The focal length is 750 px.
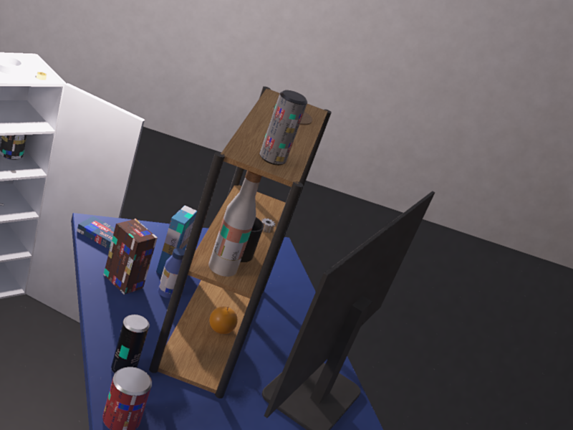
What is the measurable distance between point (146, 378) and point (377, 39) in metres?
3.232

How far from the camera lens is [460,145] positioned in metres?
4.535

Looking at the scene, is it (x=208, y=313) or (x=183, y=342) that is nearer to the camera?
(x=183, y=342)

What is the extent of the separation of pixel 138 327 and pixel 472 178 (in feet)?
11.380

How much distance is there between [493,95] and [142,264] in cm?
312.8

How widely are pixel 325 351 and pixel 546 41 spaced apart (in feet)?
10.599

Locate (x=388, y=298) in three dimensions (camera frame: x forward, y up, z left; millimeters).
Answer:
(3834, -429, -525)

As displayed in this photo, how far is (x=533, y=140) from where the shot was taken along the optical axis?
4.481m

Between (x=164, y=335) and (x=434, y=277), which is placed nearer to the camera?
(x=164, y=335)

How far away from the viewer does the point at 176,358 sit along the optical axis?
165.1 cm

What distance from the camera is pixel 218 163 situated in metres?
1.362

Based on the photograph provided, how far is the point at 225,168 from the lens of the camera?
14.768 ft

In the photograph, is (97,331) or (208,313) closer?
(97,331)

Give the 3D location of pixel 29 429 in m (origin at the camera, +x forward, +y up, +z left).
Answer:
(2.438, -0.701, 0.842)

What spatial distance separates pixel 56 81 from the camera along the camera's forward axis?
2555mm

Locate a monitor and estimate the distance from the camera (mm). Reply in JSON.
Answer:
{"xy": [339, 326], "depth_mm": 1569}

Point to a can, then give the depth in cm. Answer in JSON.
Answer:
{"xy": [127, 399], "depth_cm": 139.1}

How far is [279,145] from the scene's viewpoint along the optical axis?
1375mm

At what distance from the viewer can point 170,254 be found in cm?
188.2
